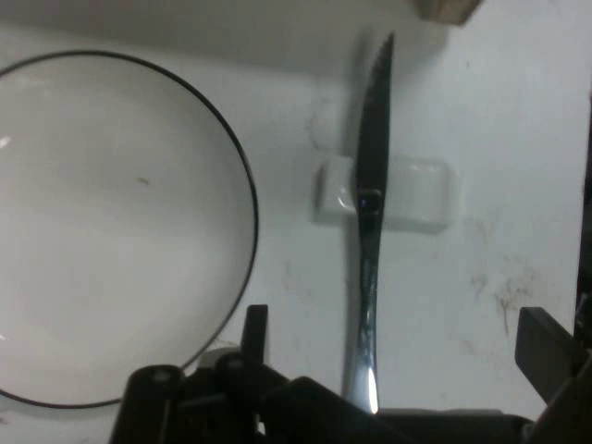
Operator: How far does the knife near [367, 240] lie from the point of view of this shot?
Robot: 29.2 cm.
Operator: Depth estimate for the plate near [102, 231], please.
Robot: 29.9 cm.
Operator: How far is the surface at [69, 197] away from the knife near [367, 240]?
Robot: 16.0 cm.
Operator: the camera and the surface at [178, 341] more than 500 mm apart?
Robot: No.
